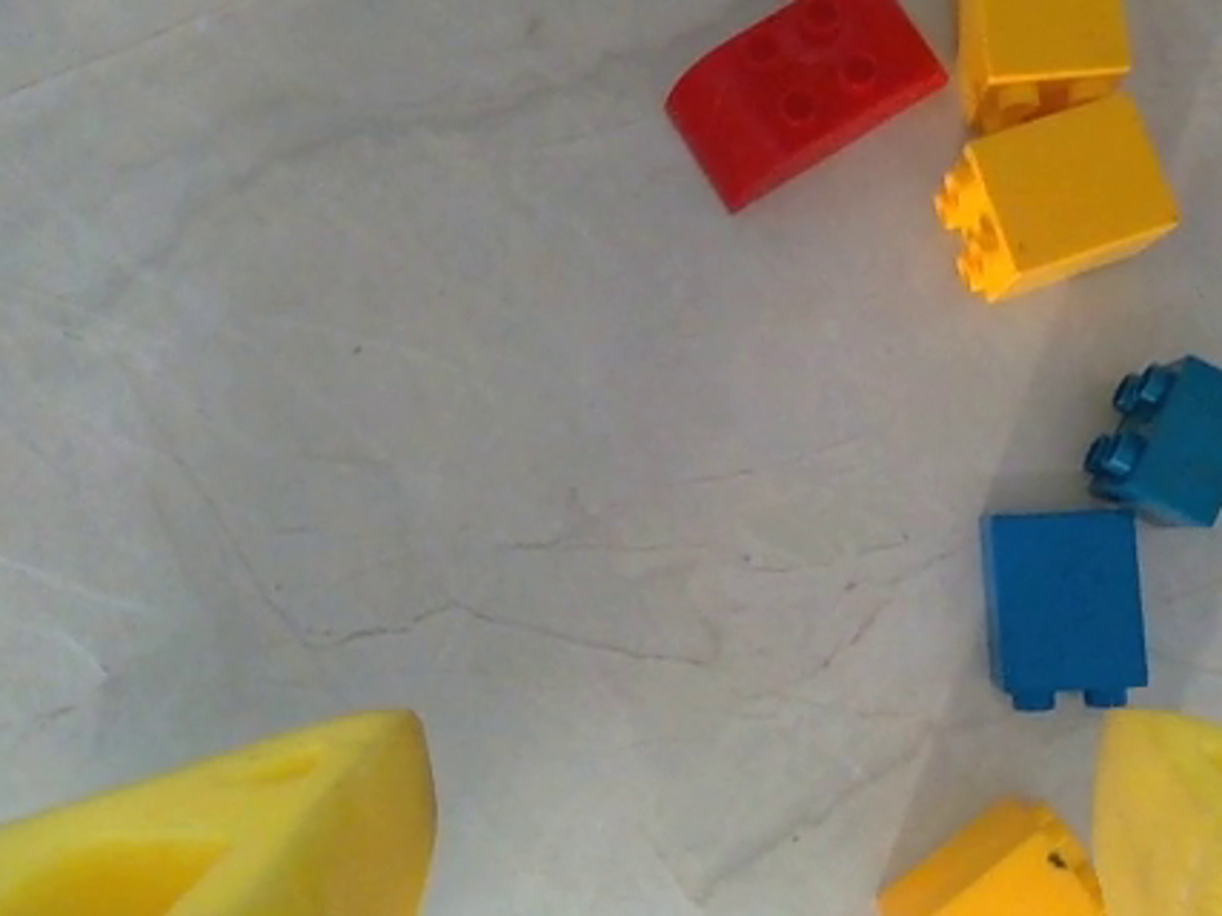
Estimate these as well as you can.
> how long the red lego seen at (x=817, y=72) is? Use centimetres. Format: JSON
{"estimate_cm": 5.9}
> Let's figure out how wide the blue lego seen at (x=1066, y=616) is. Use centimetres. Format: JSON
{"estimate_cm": 3.3}
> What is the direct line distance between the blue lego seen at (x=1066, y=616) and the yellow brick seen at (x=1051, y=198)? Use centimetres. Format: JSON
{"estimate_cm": 9.1}
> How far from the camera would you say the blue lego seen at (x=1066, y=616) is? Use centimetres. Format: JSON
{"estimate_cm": 24.4}
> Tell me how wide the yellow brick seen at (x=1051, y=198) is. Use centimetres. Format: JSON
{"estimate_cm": 3.4}
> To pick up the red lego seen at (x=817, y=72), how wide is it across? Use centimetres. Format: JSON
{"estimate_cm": 3.4}
